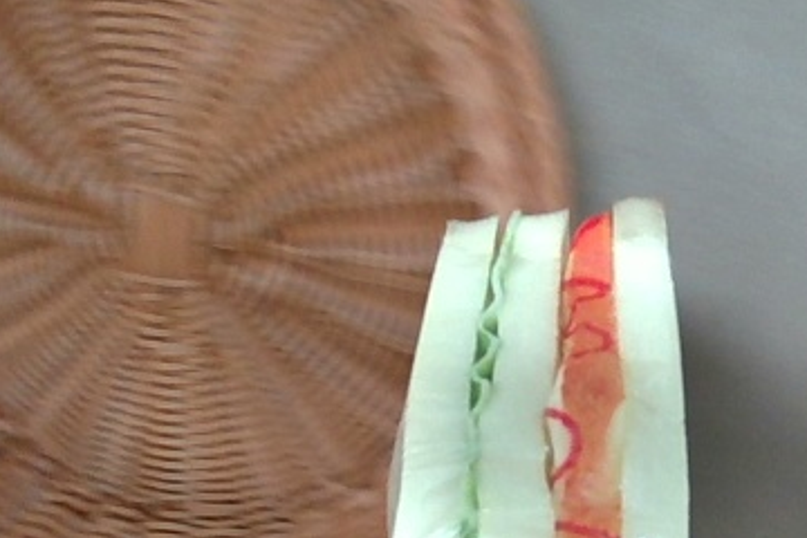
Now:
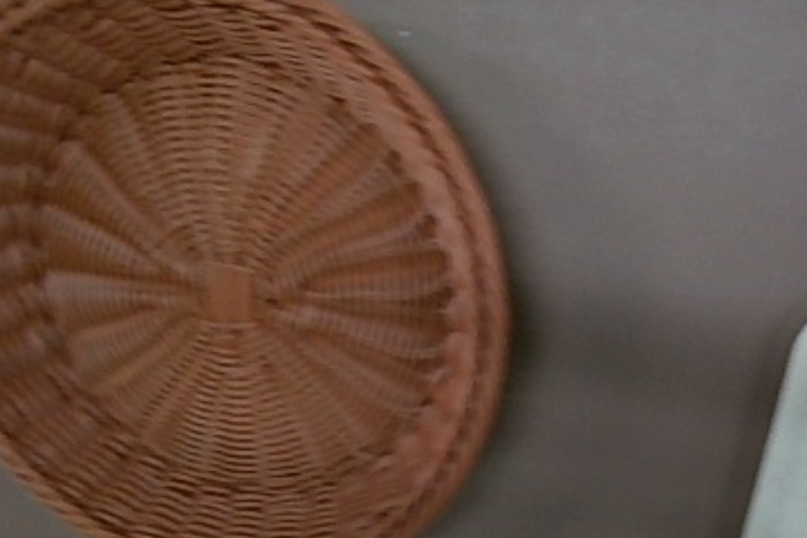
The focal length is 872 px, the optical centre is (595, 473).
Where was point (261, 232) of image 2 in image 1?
[217, 147]
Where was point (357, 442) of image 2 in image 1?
[326, 467]
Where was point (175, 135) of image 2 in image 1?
out of view
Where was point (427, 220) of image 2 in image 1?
[461, 157]
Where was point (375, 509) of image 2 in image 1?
out of view
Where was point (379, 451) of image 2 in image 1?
[356, 482]
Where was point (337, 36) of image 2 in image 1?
out of view
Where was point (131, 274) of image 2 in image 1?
[28, 194]
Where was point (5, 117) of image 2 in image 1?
out of view
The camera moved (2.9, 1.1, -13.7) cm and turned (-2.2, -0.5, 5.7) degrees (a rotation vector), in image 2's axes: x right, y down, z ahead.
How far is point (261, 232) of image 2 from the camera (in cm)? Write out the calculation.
Match in image 1: (217, 147)
Lens distortion: small
Without the rotation = (217, 147) rotated by (2.2, 0.5, -5.7) degrees = (188, 149)
Disparity in y = 149 − 232 = -83 px
Pixels from centre = 149 − 473 = -324 px
Depth = (focal length × move down − pixels from centre × move ahead) ÷ disparity = (872 × 1.1 − (-324) × (-13.7)) ÷ (-83) = (959.2 − 4438.8) ÷ (-83) = -3479.6 ÷ (-83) = 41.9 cm
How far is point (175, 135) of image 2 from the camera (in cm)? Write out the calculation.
Match in image 1: out of view, so can't triangulate
Depth by eye ≈ 41.8 cm
